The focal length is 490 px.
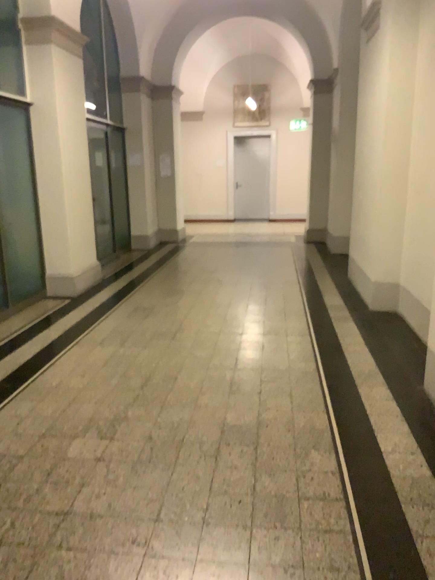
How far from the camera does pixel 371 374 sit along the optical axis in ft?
11.3

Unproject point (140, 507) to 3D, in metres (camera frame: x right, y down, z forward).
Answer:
(-0.33, 0.98, 2.12)

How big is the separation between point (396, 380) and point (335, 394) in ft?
1.54

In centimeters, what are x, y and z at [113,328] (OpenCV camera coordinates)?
(-96, 42, 452)

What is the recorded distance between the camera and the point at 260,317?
15.6 feet

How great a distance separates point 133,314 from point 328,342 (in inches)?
77.3

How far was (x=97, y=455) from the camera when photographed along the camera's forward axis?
252 centimetres

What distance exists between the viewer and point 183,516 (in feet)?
6.77

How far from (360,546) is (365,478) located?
1.43 ft

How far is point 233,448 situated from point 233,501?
0.42 metres

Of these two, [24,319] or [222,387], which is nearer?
[222,387]

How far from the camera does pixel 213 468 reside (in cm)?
239

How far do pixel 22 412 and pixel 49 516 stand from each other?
104 cm

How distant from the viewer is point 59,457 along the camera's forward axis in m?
2.51

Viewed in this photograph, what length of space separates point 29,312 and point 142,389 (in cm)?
219

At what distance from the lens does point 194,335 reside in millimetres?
4305

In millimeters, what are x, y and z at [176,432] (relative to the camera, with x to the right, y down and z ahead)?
(-224, 838, 2734)

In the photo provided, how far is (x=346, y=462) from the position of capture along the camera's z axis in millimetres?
2412

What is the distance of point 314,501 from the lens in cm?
214
